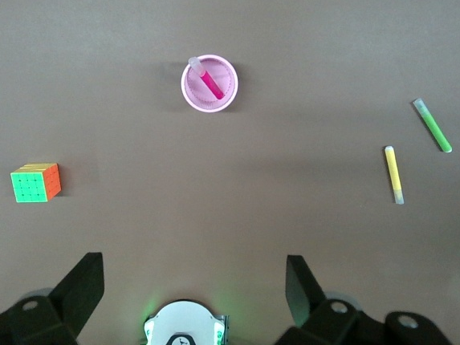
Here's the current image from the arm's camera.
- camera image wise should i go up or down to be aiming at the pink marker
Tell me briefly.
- The gripper should go up.
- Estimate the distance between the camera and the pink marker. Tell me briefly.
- Close to 18.7 inches.
